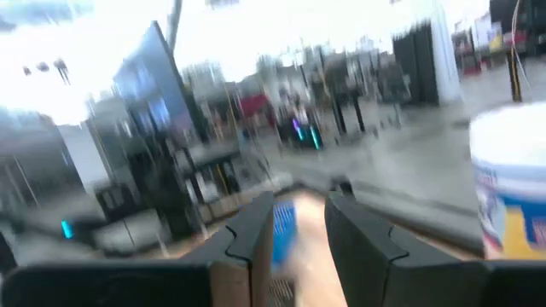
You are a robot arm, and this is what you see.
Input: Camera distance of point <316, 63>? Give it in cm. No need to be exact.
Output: 467 centimetres
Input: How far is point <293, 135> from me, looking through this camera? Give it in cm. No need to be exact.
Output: 494 centimetres
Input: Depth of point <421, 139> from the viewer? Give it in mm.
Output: 3796 millimetres
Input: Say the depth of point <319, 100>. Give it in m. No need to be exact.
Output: 4.83 metres
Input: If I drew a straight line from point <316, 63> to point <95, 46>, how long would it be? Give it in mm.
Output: 3190 millimetres
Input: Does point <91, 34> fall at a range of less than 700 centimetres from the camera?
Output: yes
